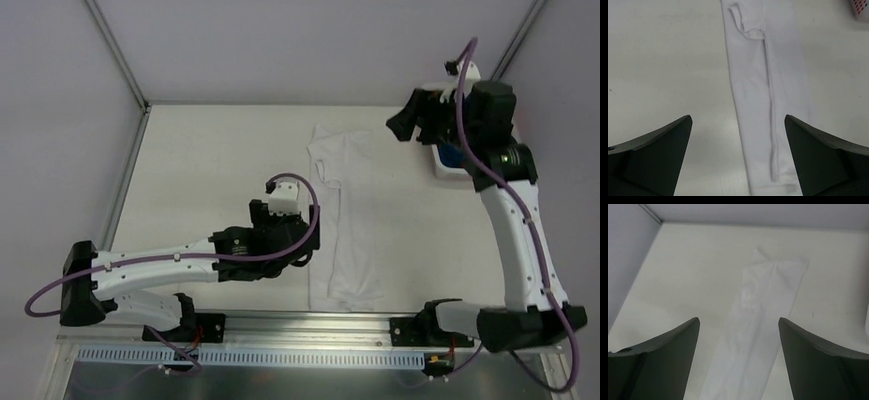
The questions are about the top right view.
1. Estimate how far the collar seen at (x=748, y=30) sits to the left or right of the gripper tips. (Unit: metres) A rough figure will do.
right: 0.04m
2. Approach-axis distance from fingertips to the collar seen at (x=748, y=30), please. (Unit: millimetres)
~293mm
